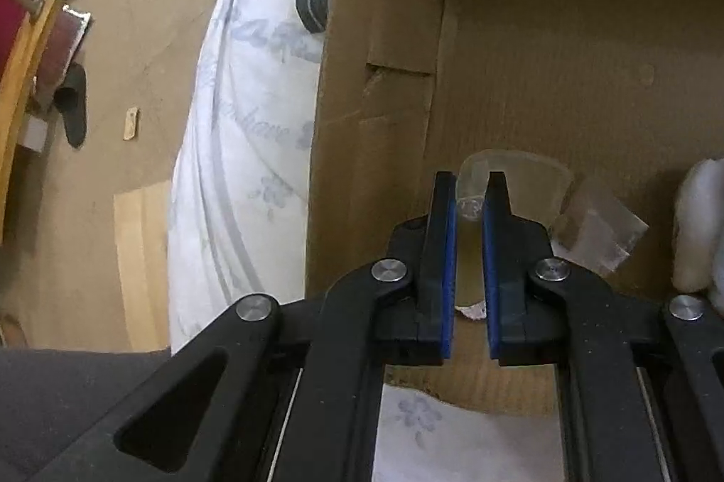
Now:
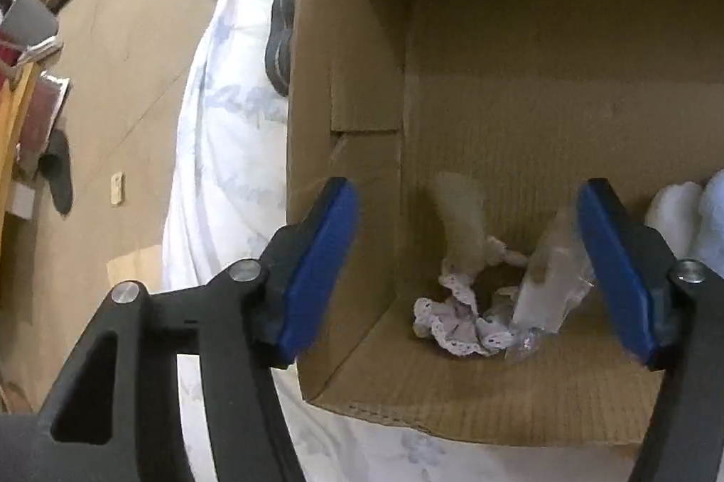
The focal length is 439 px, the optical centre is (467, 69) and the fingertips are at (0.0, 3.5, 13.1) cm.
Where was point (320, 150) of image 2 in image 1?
[353, 83]
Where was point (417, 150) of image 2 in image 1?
[448, 97]
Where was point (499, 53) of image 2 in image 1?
[542, 5]
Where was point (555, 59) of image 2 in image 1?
[598, 18]
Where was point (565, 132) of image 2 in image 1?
[604, 93]
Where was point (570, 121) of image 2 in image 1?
[608, 83]
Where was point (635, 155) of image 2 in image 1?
[672, 124]
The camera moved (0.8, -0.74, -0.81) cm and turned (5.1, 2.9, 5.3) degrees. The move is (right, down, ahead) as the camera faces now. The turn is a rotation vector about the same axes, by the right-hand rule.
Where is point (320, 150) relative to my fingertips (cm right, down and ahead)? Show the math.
Same point in image 1: (353, 83)
Lens distortion: too large to triangulate
Depth ≈ 13.7 cm
Right of the camera ≈ -4.9 cm
Down from the camera ≈ 2.7 cm
From the fingertips = (right, down, depth) - fingertips = (-4.9, 2.7, 13.7) - (0.0, 3.5, 13.1) = (-4.9, -0.8, 0.6) cm
Between the fingers? maybe
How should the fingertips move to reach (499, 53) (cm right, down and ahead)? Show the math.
Same point in image 1: (542, 5)
Lens distortion: too large to triangulate
Depth ≈ 21.9 cm
Right of the camera = (x - centre x) * depth / focal length = (499 - 467) * 21.9 / 439 = 1.6 cm
Down from the camera = (y - centre y) * depth / focal length = (53 - 69) * 21.9 / 439 = -0.8 cm
From the fingertips = (right, down, depth) - fingertips = (1.6, -0.8, 21.9) - (0.0, 3.5, 13.1) = (1.6, -4.3, 8.8) cm
Between the fingers? no
